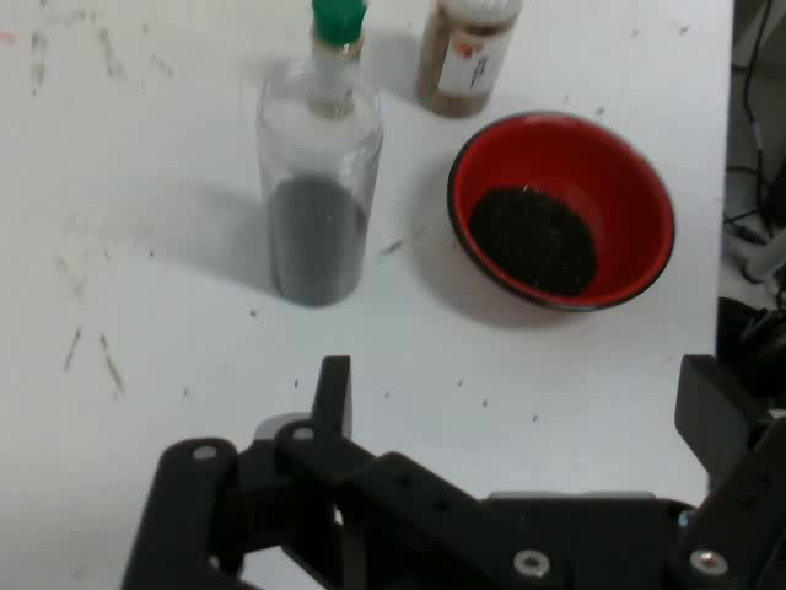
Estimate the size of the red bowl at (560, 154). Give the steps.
Actual size ≈ 15.2 cm
Opposite edges: (456, 159), (665, 264)
Size in the image = √((665 − 456)² + (264 − 159)²) = 234 px
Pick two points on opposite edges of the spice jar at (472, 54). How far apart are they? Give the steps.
Actual size ≈ 5.9 cm
Opposite edges: (424, 38), (501, 64)
Size in the image = √((501 − 424)² + (64 − 38)²) = 81 px
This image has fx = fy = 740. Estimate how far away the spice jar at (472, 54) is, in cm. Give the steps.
Distance = focal length × actual size ÷ size in the image = 740 × 5.9 ÷ 81 = 53.9 cm
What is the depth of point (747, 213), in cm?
120.5
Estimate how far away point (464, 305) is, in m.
0.517
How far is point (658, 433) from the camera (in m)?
0.494
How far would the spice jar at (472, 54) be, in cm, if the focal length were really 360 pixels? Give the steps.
Distance = focal length × actual size ÷ size in the image = 360 × 5.9 ÷ 81 = 26.2 cm
